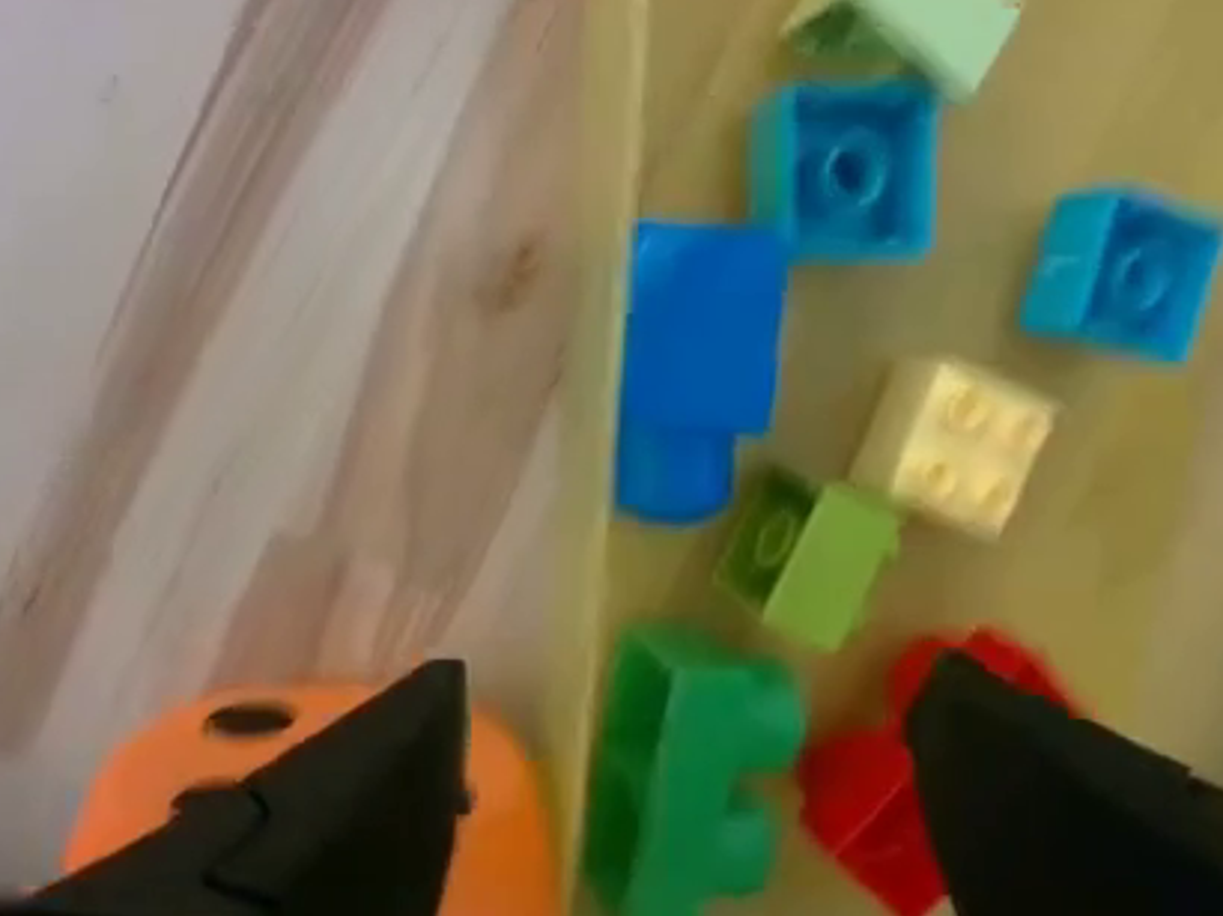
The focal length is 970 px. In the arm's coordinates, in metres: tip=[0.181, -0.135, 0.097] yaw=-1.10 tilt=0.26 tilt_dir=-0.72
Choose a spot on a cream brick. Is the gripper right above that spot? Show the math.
Cream brick: at (956, 449)
Spot straight below the gripper: (524, 490)
Offset right in the picture ≈ 0.092 m
Offset up in the picture ≈ 0.008 m
Picture right, in the arm's axes = (cos(yaw), sin(yaw)) = (cos(-1.10), sin(-1.10)) = (0.454, -0.891)
Picture up, in the arm's axes = (-sin(yaw), cos(yaw)) = (0.891, 0.454)
Move = offset right * picture right + offset up * picture up = 0.092 * (0.454, -0.891) + 0.008 * (0.891, 0.454) = (0.049, -0.078) m
Goal = tip + move = (0.181, -0.135) + (0.049, -0.078) = (0.230, -0.213) m
Length of the move = sqrt(0.049^2 + (-0.078)^2) = 0.092 m
Lined up (within 0.02 m)? 0.092 >= 0.02, so no
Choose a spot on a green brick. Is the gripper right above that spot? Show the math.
Green brick: at (681, 783)
Spot straight below the gripper: (524, 490)
Offset right in the picture ≈ 0.027 m
Offset up in the picture ≈ -0.060 m
Picture right, in the arm's axes = (cos(yaw), sin(yaw)) = (cos(-1.10), sin(-1.10)) = (0.454, -0.891)
Picture up, in the arm's axes = (-sin(yaw), cos(yaw)) = (0.891, 0.454)
Move = offset right * picture right + offset up * picture up = 0.027 * (0.454, -0.891) + (-0.060) * (0.891, 0.454) = (-0.041, -0.051) m
Goal = tip + move = (0.181, -0.135) + (-0.041, -0.051) = (0.140, -0.186) m
Length of the move = sqrt((-0.041)^2 + (-0.051)^2) = 0.065 m
Lined up (within 0.02 m)? 0.065 >= 0.02, so no
